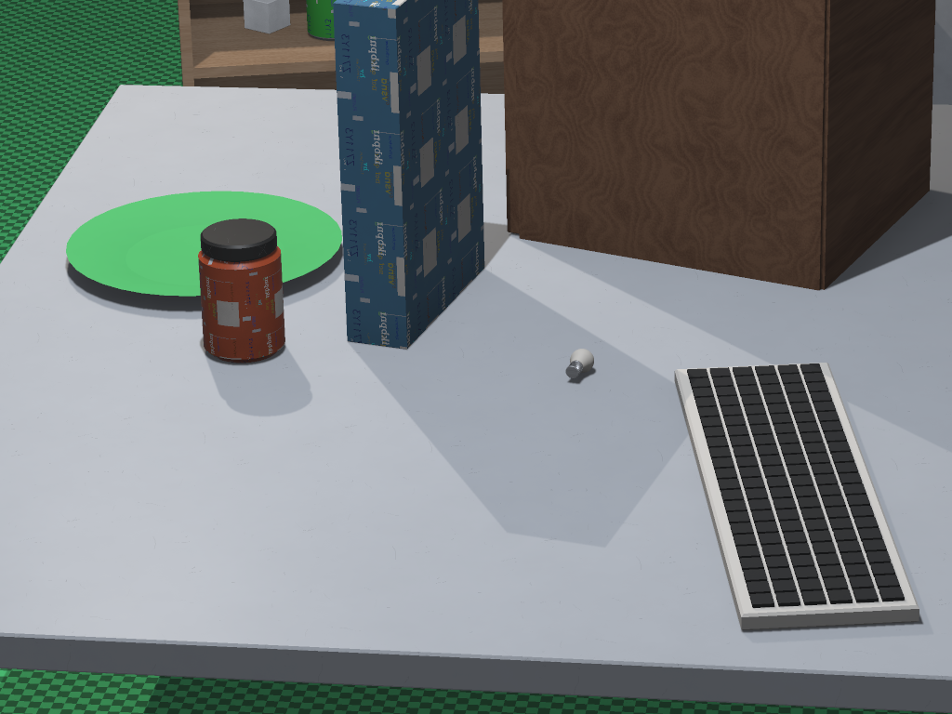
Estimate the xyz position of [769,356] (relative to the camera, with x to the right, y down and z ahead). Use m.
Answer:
(0.250, 0.000, 2.951)

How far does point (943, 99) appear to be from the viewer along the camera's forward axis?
4.61 meters

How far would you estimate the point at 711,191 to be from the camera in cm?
309.1

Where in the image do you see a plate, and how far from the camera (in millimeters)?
(170, 239), 3213 millimeters

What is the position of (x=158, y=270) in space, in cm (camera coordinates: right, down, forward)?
(-28.9, -7.9, 314.6)

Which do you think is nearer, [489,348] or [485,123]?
[489,348]

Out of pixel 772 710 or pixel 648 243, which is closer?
pixel 648 243

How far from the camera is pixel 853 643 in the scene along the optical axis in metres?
2.49

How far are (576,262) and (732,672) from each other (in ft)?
2.49

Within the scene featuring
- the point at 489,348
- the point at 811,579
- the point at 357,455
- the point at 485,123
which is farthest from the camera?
the point at 485,123

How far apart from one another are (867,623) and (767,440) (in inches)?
11.19

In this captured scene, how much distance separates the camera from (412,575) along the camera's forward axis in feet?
8.53

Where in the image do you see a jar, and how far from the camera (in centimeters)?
[241, 290], 293.0 centimeters

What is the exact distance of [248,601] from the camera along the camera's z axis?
8.429 ft

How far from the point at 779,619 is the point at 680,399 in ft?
1.27

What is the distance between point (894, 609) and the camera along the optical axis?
2510mm

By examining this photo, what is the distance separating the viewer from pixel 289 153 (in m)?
3.42

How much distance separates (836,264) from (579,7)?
32.4 centimetres

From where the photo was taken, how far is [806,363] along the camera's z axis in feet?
9.49
